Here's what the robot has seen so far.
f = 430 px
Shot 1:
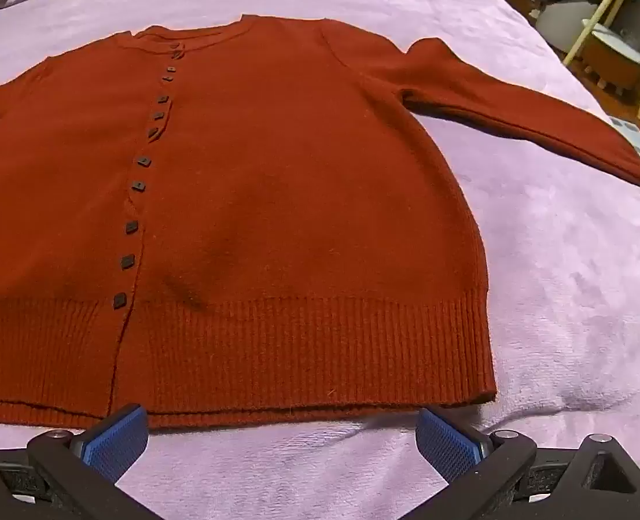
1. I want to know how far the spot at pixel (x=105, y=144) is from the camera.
33.2 centimeters from the camera.
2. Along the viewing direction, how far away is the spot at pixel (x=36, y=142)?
It's about 33.3 centimeters away.
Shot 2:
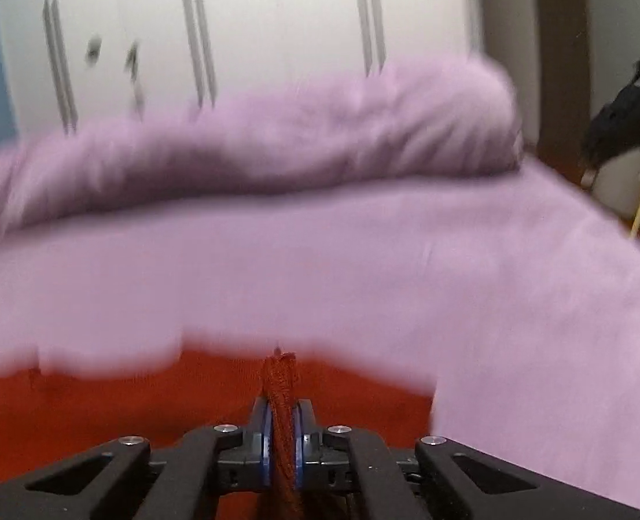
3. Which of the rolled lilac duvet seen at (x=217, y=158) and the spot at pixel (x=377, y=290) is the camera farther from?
The rolled lilac duvet seen at (x=217, y=158) lies farther out.
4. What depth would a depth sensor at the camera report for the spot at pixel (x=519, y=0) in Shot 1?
About 242.5 centimeters from the camera.
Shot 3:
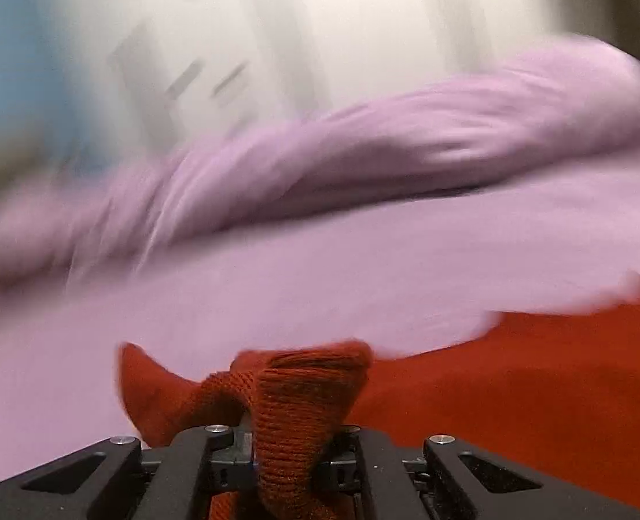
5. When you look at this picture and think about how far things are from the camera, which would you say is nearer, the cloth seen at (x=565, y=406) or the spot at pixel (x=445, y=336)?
The cloth seen at (x=565, y=406), it seems.
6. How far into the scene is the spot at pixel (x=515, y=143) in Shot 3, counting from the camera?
I'd say 61.6 centimeters.
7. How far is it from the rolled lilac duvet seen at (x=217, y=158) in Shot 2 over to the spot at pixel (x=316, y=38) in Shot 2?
138.8 centimeters
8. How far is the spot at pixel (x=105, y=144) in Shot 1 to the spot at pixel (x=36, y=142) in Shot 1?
I'd say 8.1 centimeters.
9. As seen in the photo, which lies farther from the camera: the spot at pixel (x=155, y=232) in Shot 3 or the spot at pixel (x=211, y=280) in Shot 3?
The spot at pixel (x=155, y=232) in Shot 3 is the more distant one.
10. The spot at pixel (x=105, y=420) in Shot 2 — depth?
Looks like 23.2 centimeters.
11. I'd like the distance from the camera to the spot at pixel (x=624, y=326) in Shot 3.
Approximately 24.4 centimeters.
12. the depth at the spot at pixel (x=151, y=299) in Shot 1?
Looks like 24.3 centimeters.
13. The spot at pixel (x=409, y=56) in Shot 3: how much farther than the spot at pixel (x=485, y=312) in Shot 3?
I'd say 143.5 centimeters.
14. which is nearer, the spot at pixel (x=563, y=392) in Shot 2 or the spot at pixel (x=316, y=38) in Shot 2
It looks like the spot at pixel (x=563, y=392) in Shot 2 is nearer.
